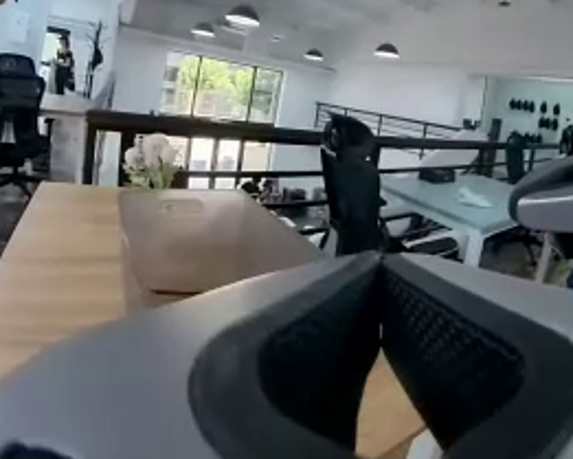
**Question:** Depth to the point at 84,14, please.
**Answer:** It's 4.50m away.

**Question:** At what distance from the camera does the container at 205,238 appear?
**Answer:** Estimated at 0.75m.

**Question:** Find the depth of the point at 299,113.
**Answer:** Depth: 6.05m.

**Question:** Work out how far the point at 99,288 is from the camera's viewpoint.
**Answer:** 0.72m.

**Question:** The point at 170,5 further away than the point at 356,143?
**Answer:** yes

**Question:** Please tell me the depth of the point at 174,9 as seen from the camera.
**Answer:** Somewhere near 5.52m.

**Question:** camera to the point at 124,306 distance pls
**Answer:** Somewhere near 0.69m.

